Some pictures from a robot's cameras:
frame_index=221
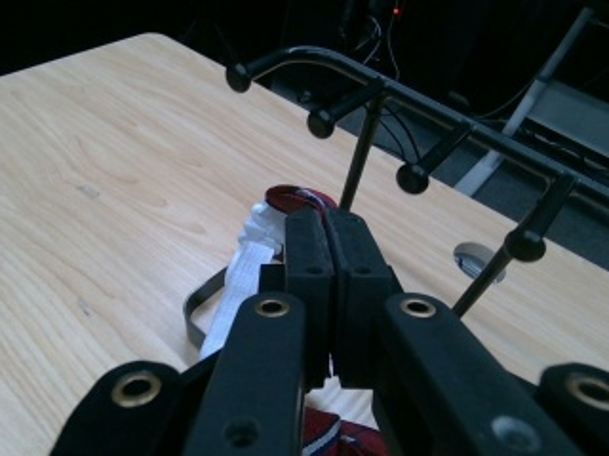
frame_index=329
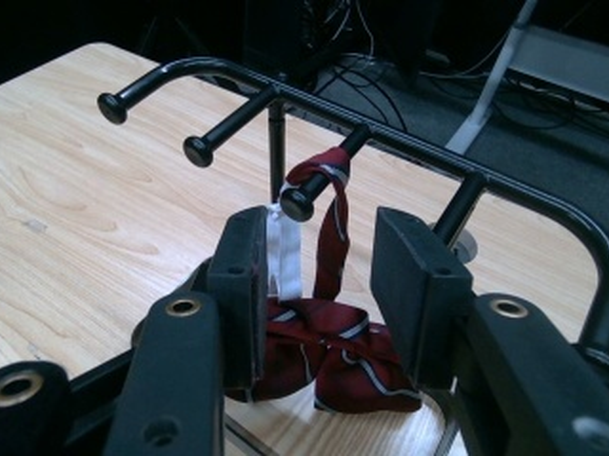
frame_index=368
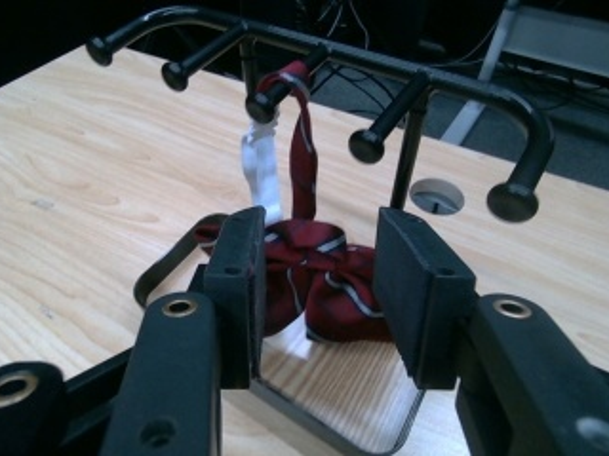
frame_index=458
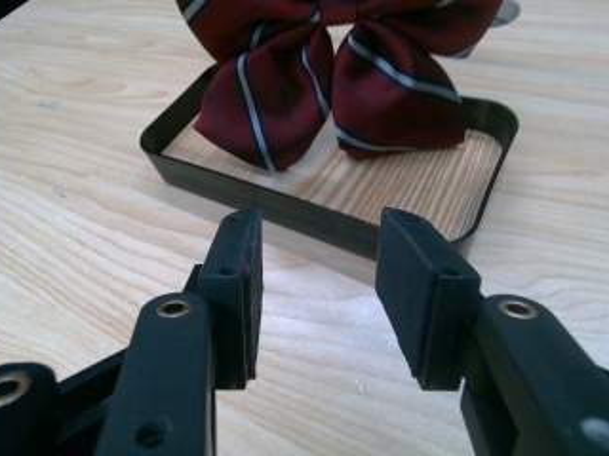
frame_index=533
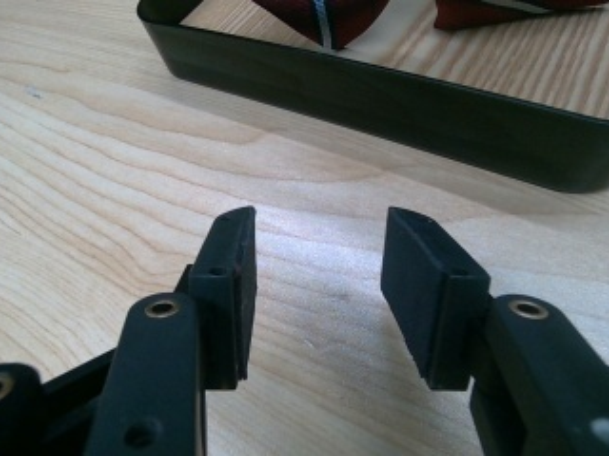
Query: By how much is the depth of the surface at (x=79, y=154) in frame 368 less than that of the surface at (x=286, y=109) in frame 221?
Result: 9.4 cm
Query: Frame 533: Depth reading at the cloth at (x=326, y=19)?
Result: approximately 15.0 cm
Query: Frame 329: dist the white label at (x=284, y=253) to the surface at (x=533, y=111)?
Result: approximately 186.0 cm
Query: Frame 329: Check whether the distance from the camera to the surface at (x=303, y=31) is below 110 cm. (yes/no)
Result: no
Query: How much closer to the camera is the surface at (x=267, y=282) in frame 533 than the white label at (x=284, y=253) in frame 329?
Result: 5.4 cm
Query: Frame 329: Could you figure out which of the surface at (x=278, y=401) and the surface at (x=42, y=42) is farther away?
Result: the surface at (x=42, y=42)
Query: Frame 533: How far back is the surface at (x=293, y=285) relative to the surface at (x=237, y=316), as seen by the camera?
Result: approximately 5.3 cm
